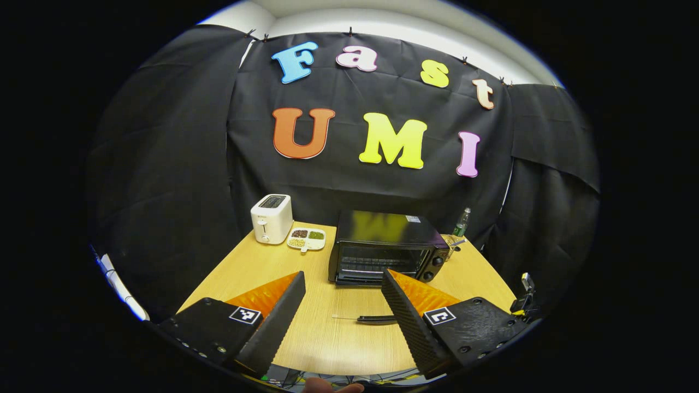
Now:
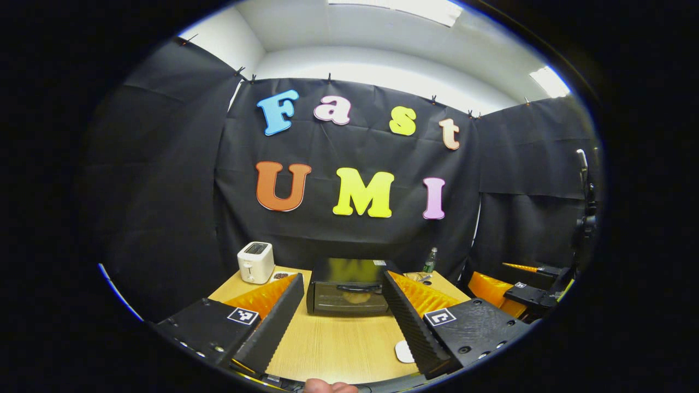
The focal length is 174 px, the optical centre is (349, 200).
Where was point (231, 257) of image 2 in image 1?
[245, 214]
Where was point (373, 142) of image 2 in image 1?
[403, 90]
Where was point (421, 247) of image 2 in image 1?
[453, 205]
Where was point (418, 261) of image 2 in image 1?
[448, 220]
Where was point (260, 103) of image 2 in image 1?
[275, 56]
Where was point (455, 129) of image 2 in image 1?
[489, 90]
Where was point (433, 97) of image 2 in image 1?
[464, 58]
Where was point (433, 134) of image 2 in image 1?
[467, 91]
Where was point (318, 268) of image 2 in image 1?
[342, 222]
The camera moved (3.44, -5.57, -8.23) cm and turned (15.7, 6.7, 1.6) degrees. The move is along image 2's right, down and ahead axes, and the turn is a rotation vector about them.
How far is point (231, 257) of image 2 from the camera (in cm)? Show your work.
Match in image 1: (245, 214)
Lens distortion: too large to triangulate
Depth by eye ≈ 78.8 cm
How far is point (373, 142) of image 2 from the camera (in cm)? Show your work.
Match in image 1: (403, 90)
Lens distortion: too large to triangulate
Depth by eye ≈ 95.8 cm
